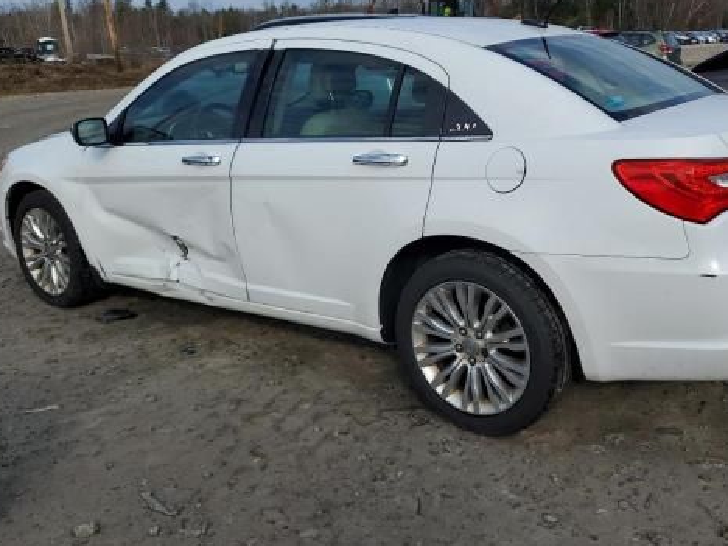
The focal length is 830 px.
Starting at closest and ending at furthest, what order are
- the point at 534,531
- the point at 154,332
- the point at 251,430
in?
1. the point at 534,531
2. the point at 251,430
3. the point at 154,332

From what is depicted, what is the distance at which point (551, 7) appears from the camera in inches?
167

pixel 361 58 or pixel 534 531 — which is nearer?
pixel 534 531

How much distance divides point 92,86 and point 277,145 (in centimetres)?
3232

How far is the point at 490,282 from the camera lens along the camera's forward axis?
3144 mm

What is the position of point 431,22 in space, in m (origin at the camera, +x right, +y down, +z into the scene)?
(0.32, -1.17, 3.82)

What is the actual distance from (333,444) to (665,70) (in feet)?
7.77

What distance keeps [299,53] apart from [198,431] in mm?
1780

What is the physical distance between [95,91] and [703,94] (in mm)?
30831

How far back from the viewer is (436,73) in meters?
3.35

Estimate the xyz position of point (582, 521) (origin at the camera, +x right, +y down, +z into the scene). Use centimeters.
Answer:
(74, 85, 283)

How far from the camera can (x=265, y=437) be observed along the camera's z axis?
11.6 feet

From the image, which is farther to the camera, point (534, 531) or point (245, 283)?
point (245, 283)

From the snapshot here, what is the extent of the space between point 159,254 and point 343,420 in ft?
4.98

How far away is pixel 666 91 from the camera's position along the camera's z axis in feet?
11.8

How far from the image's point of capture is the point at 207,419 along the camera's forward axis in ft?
12.2

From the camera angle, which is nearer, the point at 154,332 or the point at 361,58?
the point at 361,58

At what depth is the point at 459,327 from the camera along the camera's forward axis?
3.35m

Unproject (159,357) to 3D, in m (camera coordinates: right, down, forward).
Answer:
(-1.08, 0.44, 4.46)

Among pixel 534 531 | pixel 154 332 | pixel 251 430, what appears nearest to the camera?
pixel 534 531

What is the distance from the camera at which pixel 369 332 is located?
12.1 ft

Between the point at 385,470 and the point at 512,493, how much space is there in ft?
1.66

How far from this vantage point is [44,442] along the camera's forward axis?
361 centimetres
